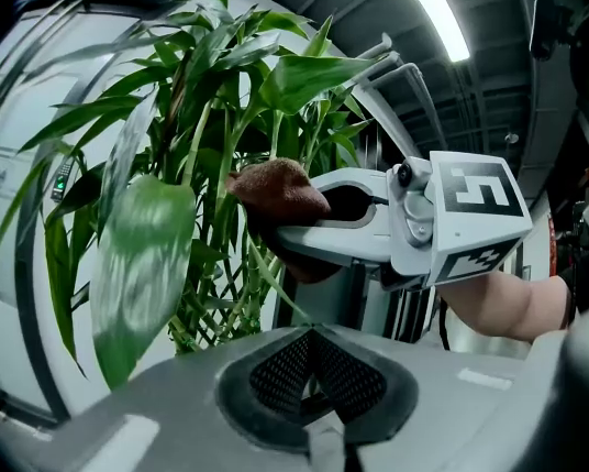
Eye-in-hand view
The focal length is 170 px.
[INFO] depth at the point at (288,211): 12.5 cm
[INFO] distance camera to the point at (449,204): 8.0 cm
[INFO] depth to the point at (384,197): 13.1 cm
[INFO] which nearer the point at (251,131) vs the point at (308,337): the point at (308,337)
[INFO] camera-to-point at (446,146) distance: 156.2 cm
[INFO] depth at the point at (314,228): 13.1 cm
[INFO] Distance (the point at (288,211), the point at (314,228)): 2.5 cm
